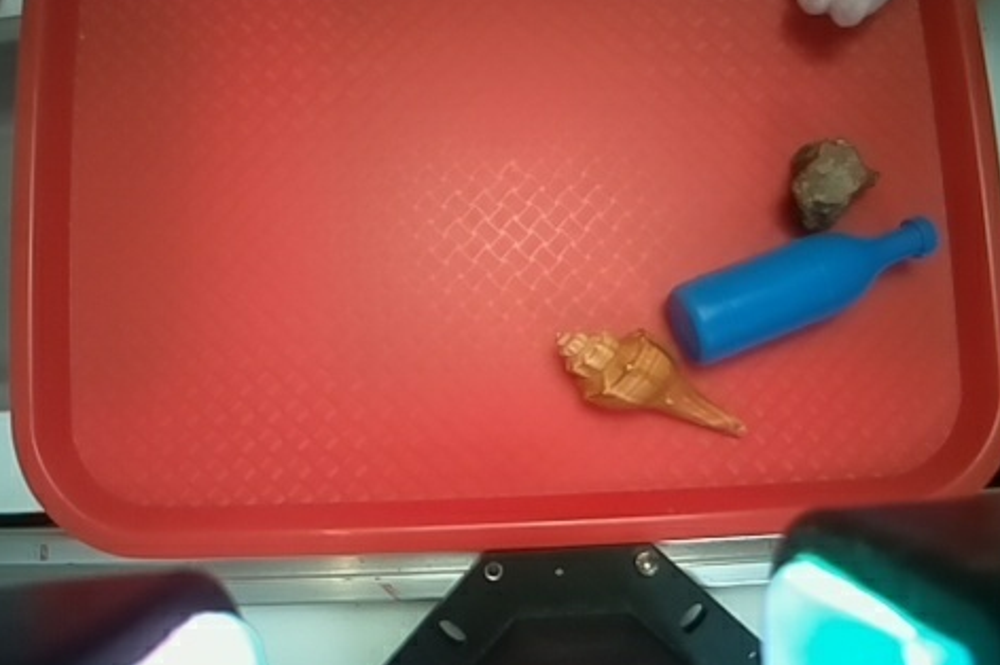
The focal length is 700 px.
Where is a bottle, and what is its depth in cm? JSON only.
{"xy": [797, 293], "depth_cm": 26.5}
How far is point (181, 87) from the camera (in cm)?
29.8
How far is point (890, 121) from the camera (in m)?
0.303
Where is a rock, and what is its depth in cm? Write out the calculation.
Location: (833, 181)
Opposite edges: (794, 210), (856, 149)
Size in pixels = sqrt((856 - 794)**2 + (210 - 149)**2) = 87 px
Actual size ~ 3.3 cm
Distance from the camera = focal length * actual size / size in pixels = 700 * 3.3 / 87 = 26.6 cm
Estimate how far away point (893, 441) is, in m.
0.296
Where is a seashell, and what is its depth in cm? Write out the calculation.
Location: (643, 378)
Opposite edges: (645, 410), (660, 342)
Size in pixels = sqrt((660 - 645)**2 + (410 - 342)**2) = 70 px
Actual size ~ 2.8 cm
Distance from the camera = focal length * actual size / size in pixels = 700 * 2.8 / 70 = 28.0 cm
